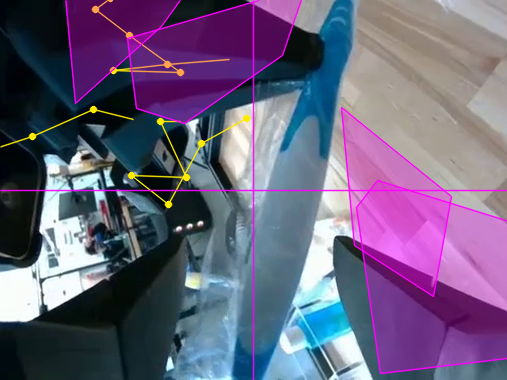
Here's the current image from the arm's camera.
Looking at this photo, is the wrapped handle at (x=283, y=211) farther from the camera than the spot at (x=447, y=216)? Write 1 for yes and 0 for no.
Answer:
0
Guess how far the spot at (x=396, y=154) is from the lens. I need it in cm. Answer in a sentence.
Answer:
The camera sees the spot at (x=396, y=154) at a depth of 29.5cm.
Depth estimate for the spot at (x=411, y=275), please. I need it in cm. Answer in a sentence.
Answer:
The photo places the spot at (x=411, y=275) at a depth of 7.6cm.
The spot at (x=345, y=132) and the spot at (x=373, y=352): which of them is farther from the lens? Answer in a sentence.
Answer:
Of the pair the spot at (x=345, y=132) and the spot at (x=373, y=352), the one farther out is the spot at (x=345, y=132).
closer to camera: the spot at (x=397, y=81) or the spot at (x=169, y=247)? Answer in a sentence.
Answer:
Checking the spot at (x=397, y=81) against the spot at (x=169, y=247), the one with less depth is the spot at (x=169, y=247).
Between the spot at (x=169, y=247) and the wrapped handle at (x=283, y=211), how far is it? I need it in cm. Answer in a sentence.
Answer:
The distance separating the wrapped handle at (x=283, y=211) and the spot at (x=169, y=247) is roughly 3.3cm.
